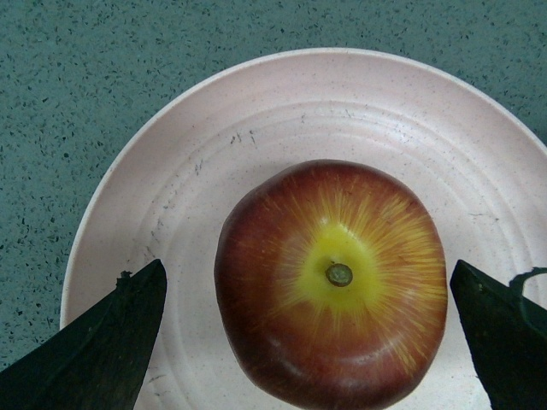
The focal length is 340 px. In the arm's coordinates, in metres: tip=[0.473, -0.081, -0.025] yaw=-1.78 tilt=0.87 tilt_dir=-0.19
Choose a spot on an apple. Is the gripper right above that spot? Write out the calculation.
Apple: at (331, 271)
Where the gripper would land: (307, 271)
Error right in the image: about 0.004 m
Error up in the image: about -0.001 m
Image right, in the arm's axes = (cos(yaw), sin(yaw)) = (cos(-1.78), sin(-1.78)) = (-0.208, -0.978)
Image up, in the arm's axes = (-sin(yaw), cos(yaw)) = (0.978, -0.208)
Move = error right * image right + error up * image up = 0.004 * (-0.208, -0.978) + (-0.001) * (0.978, -0.208) = (-0.002, -0.004) m
New position = tip + move = (0.473, -0.081) + (-0.002, -0.004) = (0.471, -0.085) m
Distance to move = sqrt((-0.002)^2 + (-0.004)^2) = 0.004 m
Lined up (within 0.02 m)? 0.004 < 0.02, so yes
